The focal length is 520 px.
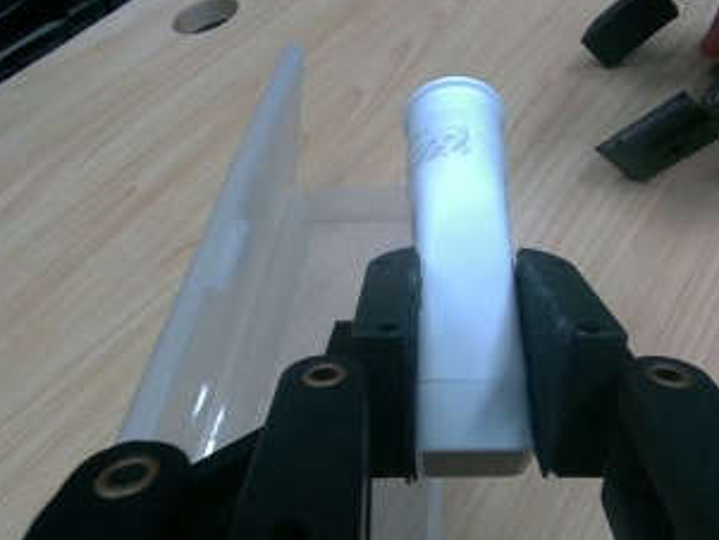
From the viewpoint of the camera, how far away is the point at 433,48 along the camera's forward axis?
300 millimetres

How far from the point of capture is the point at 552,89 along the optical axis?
0.837ft

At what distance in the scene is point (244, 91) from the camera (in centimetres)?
31.7

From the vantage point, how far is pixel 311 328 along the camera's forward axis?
207mm

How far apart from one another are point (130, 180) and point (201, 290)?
0.202 meters

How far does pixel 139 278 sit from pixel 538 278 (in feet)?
0.678

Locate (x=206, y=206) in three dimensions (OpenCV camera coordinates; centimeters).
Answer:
(-7.4, -3.1, 26.6)

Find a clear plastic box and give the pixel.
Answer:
(237,264)

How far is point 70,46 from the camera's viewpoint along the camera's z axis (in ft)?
1.334

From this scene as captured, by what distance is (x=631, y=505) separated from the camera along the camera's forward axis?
6.5cm

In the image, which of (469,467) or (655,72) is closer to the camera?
(469,467)

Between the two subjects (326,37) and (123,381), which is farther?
(326,37)

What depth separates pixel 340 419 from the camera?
0.213 ft

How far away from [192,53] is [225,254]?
286mm

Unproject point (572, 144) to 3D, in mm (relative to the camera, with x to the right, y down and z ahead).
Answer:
(98, -58, 231)

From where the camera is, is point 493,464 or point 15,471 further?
point 15,471

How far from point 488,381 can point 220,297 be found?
0.218 feet

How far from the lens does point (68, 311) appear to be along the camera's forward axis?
24.7 centimetres
